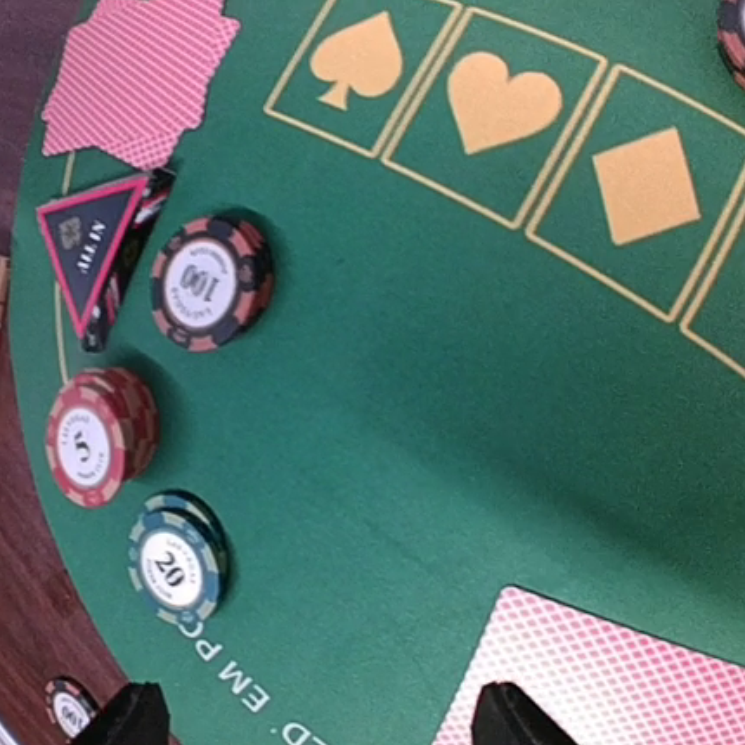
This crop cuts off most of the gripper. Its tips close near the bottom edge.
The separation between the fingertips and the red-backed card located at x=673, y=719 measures 10.4cm.
